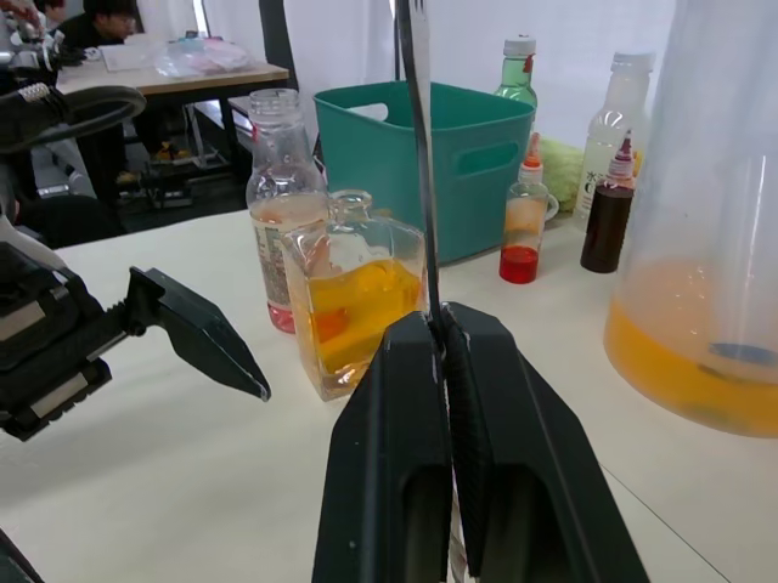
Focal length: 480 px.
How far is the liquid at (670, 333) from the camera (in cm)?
31.5
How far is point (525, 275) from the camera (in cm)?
48.0
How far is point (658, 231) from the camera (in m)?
0.320
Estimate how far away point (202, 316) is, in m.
0.165
